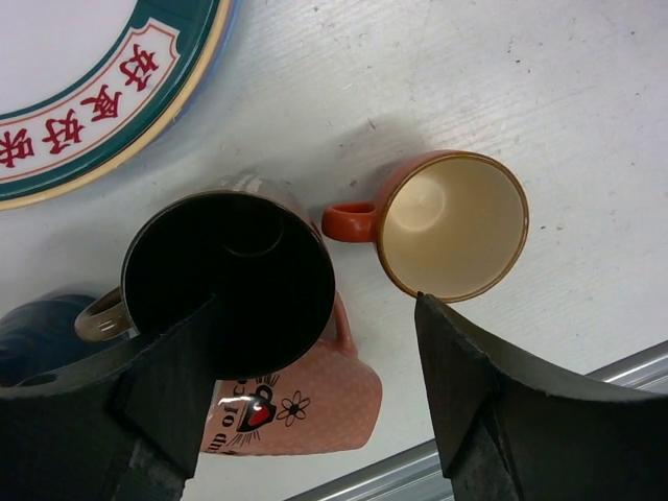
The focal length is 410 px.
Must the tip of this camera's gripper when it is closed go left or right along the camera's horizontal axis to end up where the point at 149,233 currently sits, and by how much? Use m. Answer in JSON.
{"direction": "left", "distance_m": 0.051}

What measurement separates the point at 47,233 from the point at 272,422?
0.471ft

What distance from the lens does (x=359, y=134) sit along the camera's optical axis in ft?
0.652

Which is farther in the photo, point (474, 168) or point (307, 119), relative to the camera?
point (307, 119)

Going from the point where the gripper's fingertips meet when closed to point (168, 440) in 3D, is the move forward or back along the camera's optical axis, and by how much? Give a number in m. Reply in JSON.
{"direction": "back", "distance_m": 0.050}

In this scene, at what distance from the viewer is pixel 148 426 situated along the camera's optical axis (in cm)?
8.8

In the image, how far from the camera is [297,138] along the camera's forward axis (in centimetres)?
19.6

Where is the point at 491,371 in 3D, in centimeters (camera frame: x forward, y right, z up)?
(7.9, 2.9, -2.3)

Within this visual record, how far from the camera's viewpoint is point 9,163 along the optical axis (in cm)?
13.7

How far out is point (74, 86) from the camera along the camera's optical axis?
0.143m

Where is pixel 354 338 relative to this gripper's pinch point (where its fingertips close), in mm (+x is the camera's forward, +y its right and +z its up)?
(92, 16, -26)

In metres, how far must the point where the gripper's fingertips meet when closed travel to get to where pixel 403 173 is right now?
0.066

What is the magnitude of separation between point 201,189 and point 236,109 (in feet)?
0.138

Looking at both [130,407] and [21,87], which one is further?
[21,87]

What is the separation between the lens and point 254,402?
0.559 feet

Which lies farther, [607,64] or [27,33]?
[607,64]

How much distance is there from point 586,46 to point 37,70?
23.6 centimetres

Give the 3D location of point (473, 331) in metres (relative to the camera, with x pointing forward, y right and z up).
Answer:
(0.104, 0.034, -0.020)

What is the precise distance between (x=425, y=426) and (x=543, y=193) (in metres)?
0.166

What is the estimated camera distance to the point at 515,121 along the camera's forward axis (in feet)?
0.674

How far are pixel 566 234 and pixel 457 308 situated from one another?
0.075 meters

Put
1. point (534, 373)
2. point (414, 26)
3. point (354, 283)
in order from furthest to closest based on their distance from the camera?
1. point (354, 283)
2. point (414, 26)
3. point (534, 373)

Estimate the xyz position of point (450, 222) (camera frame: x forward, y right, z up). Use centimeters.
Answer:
(21.0, 5.7, 1.6)

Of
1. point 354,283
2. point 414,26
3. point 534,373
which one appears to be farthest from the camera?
point 354,283

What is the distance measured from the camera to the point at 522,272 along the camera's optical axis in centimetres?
23.9

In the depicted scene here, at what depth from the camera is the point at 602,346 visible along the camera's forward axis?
0.873 ft

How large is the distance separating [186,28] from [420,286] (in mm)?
131
